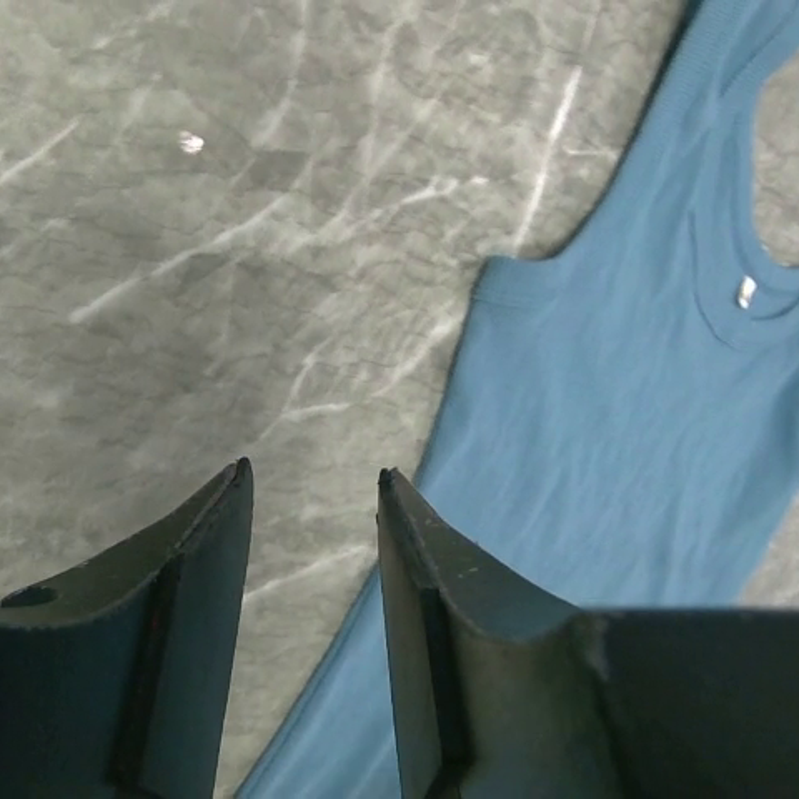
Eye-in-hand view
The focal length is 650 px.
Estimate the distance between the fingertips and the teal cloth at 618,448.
Looks like 26.8cm.

